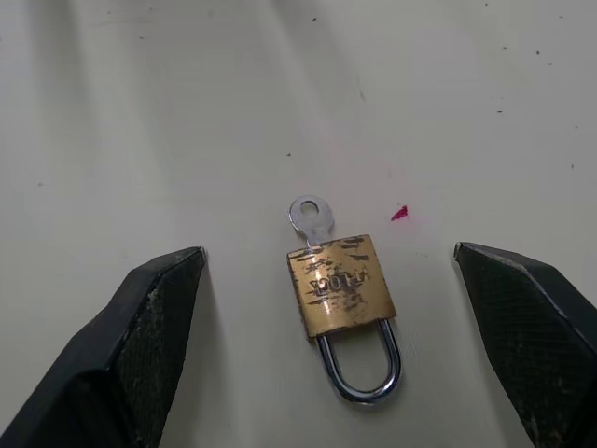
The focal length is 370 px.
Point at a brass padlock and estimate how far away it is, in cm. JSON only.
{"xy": [339, 282], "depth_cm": 9.4}
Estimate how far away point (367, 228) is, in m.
0.110
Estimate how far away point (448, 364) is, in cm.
9.5
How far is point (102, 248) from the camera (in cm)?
10.6
